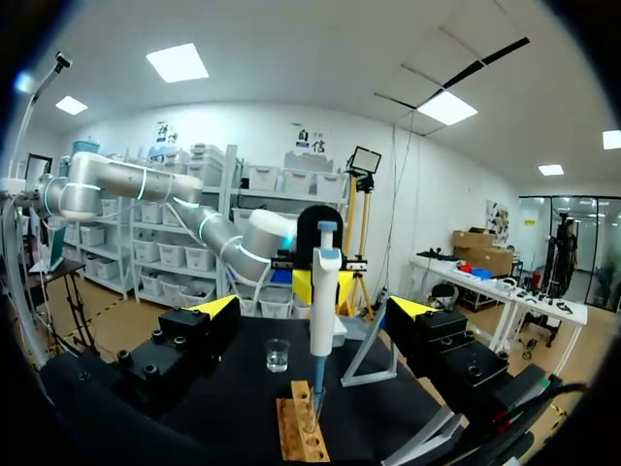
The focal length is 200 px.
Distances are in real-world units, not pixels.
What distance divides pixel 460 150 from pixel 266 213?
3865 mm

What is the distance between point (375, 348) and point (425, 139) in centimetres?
320.3

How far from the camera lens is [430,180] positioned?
9.070 feet

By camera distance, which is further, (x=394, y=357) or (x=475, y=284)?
(x=475, y=284)

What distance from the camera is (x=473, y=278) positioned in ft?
4.813

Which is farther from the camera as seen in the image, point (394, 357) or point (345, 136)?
point (345, 136)

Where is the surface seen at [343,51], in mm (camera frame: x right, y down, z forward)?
(246, -1523, 1286)

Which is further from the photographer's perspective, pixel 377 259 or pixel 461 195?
pixel 461 195

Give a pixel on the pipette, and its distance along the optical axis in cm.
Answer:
(323,292), 17.6 cm

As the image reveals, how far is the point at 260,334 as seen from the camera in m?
0.649

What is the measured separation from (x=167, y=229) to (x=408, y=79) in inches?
112.33

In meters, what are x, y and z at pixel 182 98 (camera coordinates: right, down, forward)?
(-1.790, -1.741, 1.936)

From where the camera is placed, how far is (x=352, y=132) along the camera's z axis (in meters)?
2.496

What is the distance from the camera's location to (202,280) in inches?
78.27

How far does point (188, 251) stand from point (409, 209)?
2834mm

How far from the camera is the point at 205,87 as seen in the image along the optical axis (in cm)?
181.0

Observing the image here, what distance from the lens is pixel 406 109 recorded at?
208.6 cm

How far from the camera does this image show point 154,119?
6.504 ft
